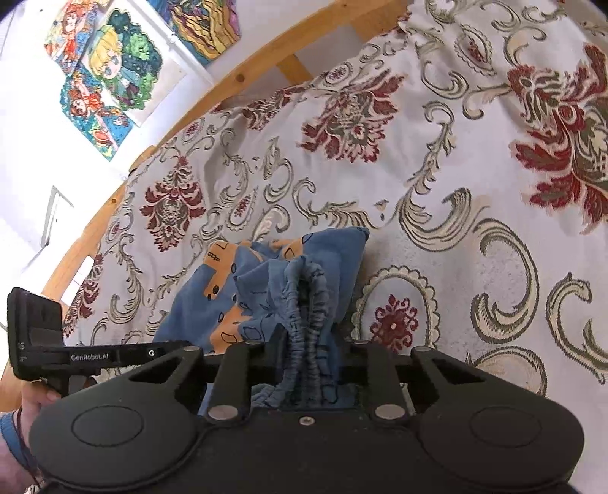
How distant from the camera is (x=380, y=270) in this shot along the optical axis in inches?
7.68

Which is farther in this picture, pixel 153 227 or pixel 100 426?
pixel 153 227

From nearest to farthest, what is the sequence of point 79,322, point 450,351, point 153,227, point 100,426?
point 100,426 → point 450,351 → point 79,322 → point 153,227

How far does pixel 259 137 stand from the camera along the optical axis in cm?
47.0

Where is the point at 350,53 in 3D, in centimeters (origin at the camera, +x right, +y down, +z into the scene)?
(8.8, -42.8, 46.6)

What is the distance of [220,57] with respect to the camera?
21.45 inches

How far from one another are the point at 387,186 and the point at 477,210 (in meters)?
0.10

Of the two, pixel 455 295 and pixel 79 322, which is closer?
pixel 455 295

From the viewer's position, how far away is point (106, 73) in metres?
0.56

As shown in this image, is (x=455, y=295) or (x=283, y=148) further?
(x=283, y=148)

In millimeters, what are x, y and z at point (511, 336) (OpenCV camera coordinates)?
(101, 38, 112)

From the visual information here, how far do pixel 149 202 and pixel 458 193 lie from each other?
52.6 cm

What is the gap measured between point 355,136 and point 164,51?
639mm

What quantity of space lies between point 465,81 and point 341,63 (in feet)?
1.18

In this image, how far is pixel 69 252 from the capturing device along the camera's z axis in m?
0.52

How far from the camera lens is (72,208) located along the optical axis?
1056 millimetres

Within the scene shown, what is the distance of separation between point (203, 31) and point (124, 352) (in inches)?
28.10

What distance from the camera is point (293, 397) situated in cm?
11.4

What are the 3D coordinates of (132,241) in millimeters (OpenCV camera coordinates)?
(-334, -36, 464)

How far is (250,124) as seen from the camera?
52.2 cm

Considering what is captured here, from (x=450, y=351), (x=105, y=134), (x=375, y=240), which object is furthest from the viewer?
(x=105, y=134)

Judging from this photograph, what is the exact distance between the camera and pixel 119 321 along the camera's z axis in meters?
0.38

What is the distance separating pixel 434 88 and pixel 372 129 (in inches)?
3.48
